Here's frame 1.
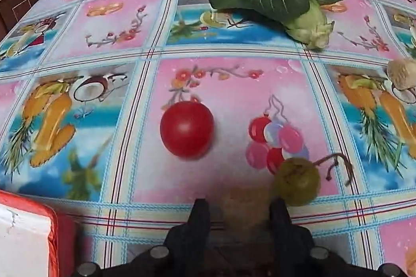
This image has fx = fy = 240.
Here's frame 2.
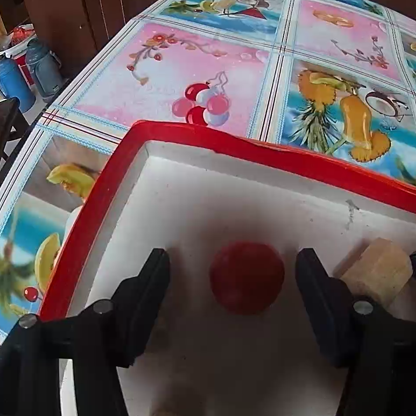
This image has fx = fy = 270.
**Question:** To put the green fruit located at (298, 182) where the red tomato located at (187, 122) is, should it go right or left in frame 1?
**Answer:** Left.

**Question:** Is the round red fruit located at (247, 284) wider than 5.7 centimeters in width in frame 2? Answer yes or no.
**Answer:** No.

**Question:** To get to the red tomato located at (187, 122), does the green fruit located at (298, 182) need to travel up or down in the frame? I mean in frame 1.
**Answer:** Up.

